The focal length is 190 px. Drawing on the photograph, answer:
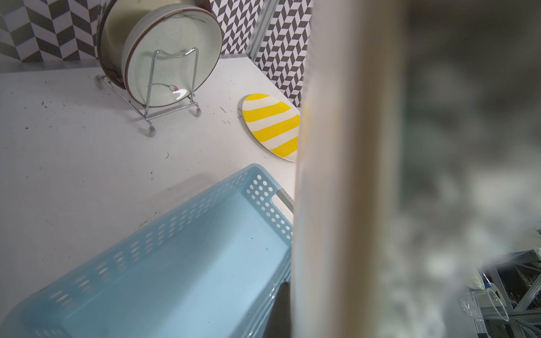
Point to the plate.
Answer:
(336, 176)

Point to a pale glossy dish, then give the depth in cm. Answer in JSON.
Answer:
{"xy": [172, 43], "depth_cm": 27.3}

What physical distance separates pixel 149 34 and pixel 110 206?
22.6cm

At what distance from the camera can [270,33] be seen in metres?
0.657

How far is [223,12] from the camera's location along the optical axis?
1.655ft

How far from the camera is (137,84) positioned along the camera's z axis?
0.907 feet

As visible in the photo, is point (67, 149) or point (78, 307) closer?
point (78, 307)

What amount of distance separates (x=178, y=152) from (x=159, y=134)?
0.049 meters

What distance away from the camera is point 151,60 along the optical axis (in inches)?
10.58

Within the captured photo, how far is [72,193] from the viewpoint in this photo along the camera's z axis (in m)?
0.258

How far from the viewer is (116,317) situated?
21.9 cm

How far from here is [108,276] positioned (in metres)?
0.215

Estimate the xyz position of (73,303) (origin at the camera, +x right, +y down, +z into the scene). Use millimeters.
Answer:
(-218, 121, 197)

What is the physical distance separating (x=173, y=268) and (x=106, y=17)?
307mm

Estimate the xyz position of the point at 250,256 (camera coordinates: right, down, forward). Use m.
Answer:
(-0.058, 0.132, 0.342)

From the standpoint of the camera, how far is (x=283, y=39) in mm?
652

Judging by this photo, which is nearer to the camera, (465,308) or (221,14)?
(221,14)

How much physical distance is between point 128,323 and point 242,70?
683mm

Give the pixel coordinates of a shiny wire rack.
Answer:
[172, 84]
